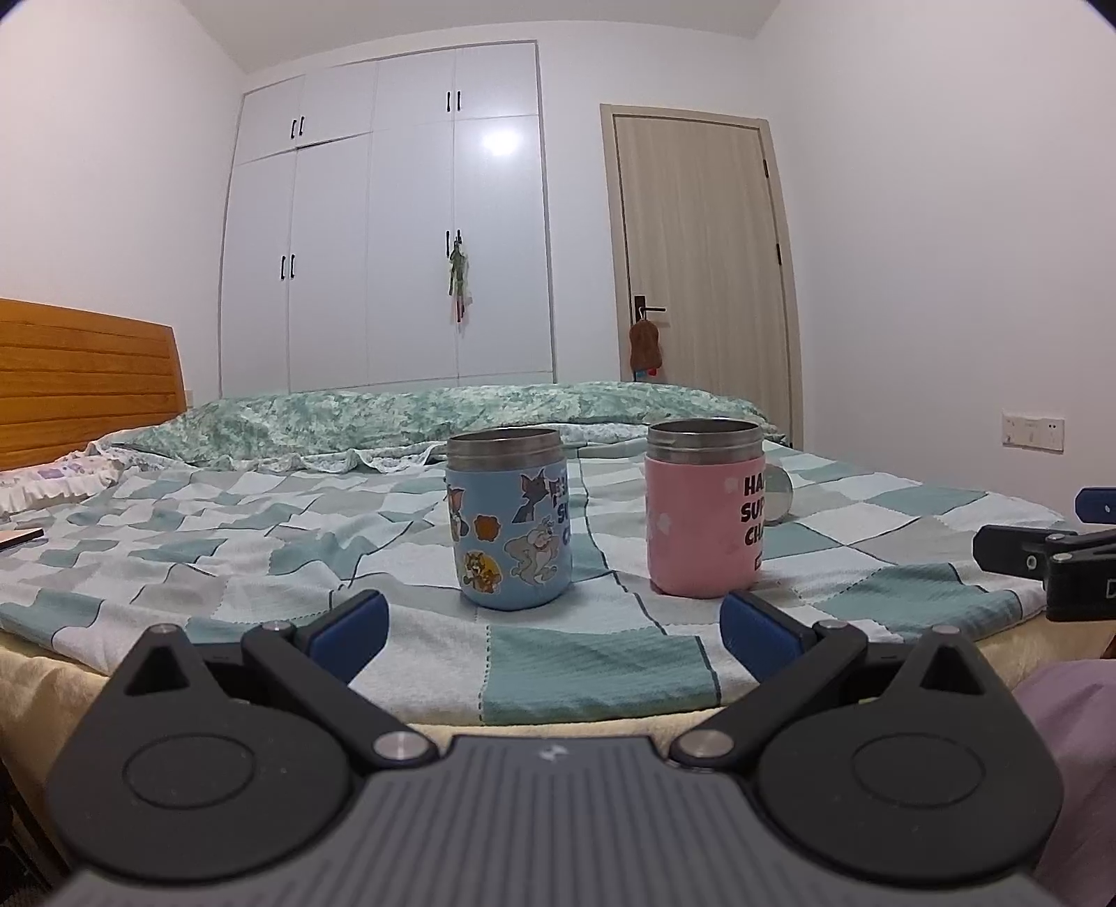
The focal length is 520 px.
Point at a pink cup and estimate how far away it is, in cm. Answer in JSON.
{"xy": [704, 508], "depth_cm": 31.7}
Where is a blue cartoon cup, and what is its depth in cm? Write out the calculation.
Position in the image: (511, 518)
Opposite edges: (450, 522), (567, 515)
Span in pixels = √((567 - 450)² + (522 - 515)²) = 117 px
True span ≈ 7.8 cm
Distance from the camera = focal length · true span / span in pixels = 520 · 7.8 / 117 = 34.7 cm
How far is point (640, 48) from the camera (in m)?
2.192
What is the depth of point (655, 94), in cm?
223.5
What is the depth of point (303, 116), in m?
2.141
